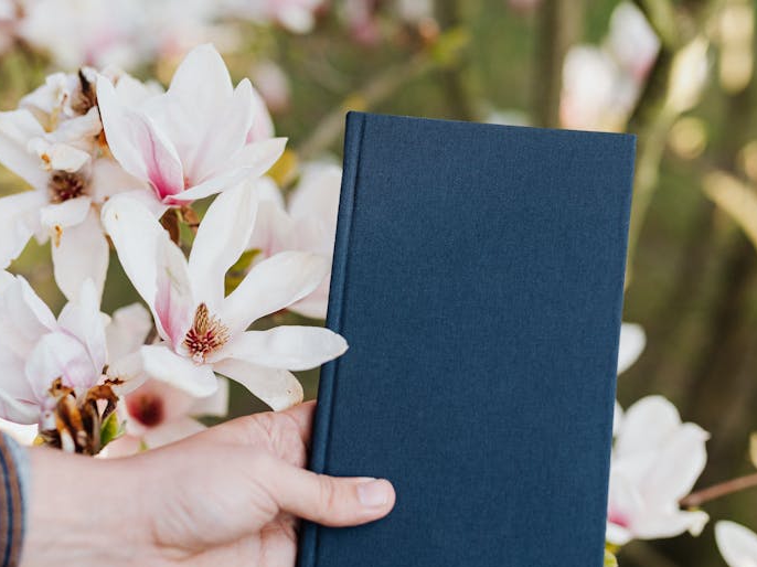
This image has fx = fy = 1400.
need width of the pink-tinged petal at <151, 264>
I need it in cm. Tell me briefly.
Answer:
In reality, the pink-tinged petal at <151, 264> is 2.4 cm wide.
